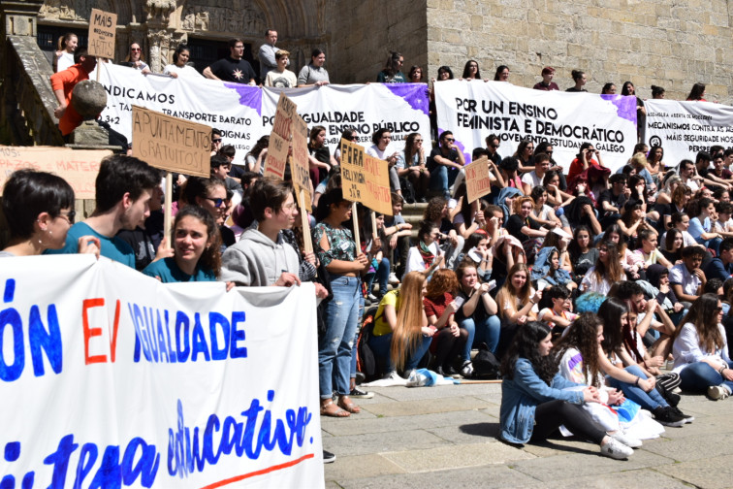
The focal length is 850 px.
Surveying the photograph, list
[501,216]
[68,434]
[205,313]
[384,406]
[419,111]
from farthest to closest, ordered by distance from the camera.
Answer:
[419,111]
[501,216]
[384,406]
[205,313]
[68,434]

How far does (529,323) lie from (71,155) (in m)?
4.44

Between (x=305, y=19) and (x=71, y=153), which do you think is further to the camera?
(x=305, y=19)

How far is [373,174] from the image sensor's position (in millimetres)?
6891

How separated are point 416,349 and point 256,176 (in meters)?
2.34

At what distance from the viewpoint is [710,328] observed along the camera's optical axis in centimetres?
795

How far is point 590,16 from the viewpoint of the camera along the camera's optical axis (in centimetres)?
1745

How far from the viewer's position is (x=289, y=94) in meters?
12.1

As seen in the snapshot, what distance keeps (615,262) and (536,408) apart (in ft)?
13.6

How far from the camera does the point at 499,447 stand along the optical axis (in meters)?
5.53

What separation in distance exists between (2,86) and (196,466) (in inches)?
342

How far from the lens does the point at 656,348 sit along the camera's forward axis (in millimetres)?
8719

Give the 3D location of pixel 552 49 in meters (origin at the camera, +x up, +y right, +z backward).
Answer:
(3.89, 3.71, -16.98)

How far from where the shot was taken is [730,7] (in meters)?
19.1

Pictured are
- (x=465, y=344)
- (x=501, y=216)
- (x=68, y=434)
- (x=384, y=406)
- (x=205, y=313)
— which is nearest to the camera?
(x=68, y=434)

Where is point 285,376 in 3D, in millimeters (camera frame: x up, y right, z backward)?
(-647, -396, -4156)

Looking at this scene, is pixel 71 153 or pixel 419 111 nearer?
pixel 71 153

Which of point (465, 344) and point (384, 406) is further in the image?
point (465, 344)

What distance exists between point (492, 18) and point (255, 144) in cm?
687

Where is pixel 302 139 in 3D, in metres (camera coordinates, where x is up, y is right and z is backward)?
(0.75, -0.45, -6.07)

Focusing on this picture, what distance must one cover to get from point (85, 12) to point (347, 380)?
1318 cm

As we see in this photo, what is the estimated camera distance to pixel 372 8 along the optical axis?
17531 millimetres

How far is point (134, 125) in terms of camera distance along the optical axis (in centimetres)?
501
